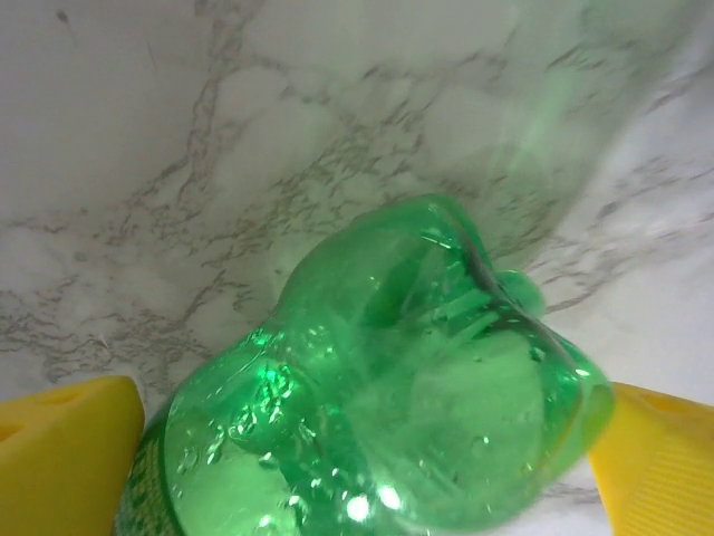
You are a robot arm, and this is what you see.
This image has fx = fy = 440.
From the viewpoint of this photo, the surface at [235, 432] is 7.8 centimeters away.
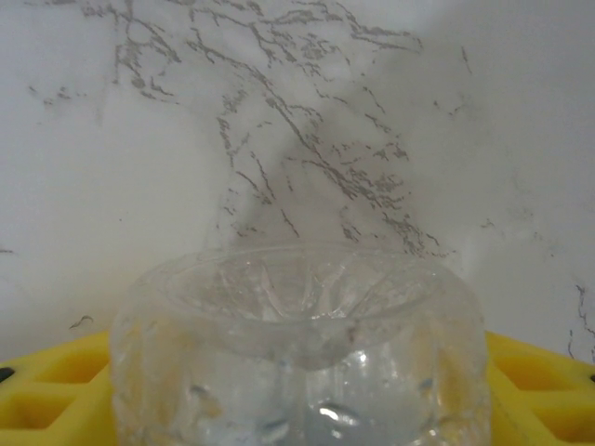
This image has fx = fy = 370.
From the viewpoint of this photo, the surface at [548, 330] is 13.0 centimeters away.
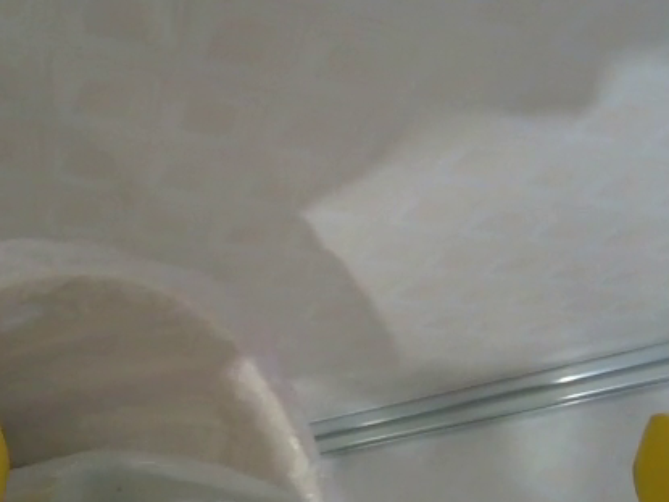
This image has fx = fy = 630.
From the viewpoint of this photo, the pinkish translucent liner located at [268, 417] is 27.3 centimeters away.
